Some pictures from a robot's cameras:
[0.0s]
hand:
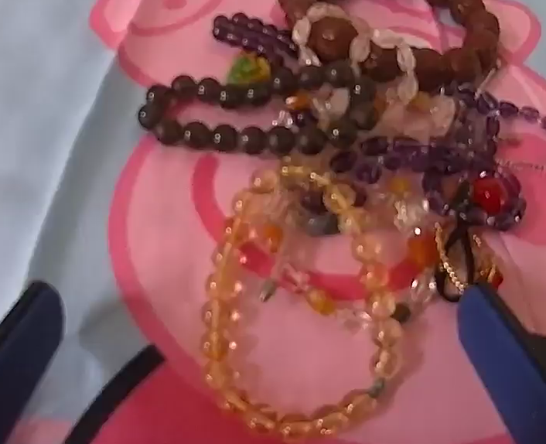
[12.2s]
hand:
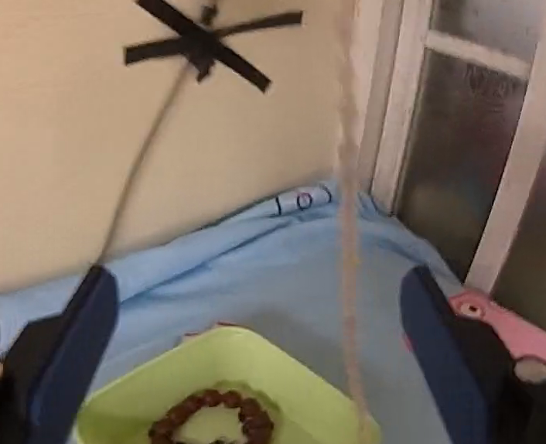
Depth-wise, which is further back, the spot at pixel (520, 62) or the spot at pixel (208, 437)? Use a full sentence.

Ranking the spot at pixel (520, 62) and the spot at pixel (208, 437) by depth, the farther comes out as the spot at pixel (520, 62).

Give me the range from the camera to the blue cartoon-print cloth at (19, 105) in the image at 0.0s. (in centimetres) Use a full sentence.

The estimated depth of the blue cartoon-print cloth at (19, 105) in the image at 0.0s from the camera is 15.8cm.

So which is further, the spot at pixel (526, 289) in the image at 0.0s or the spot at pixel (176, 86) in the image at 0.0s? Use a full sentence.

Between the spot at pixel (526, 289) in the image at 0.0s and the spot at pixel (176, 86) in the image at 0.0s, the one lying at greater depth is the spot at pixel (176, 86) in the image at 0.0s.

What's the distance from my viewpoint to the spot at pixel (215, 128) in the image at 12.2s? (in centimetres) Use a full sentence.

The spot at pixel (215, 128) in the image at 12.2s is at a depth of 51.5cm.

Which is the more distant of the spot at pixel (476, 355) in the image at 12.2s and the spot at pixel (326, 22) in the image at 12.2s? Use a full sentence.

Of the spot at pixel (476, 355) in the image at 12.2s and the spot at pixel (326, 22) in the image at 12.2s, the more remote from the camera is the spot at pixel (326, 22) in the image at 12.2s.

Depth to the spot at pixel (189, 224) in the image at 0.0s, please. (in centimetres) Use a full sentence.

The spot at pixel (189, 224) in the image at 0.0s is at a depth of 13.6cm.

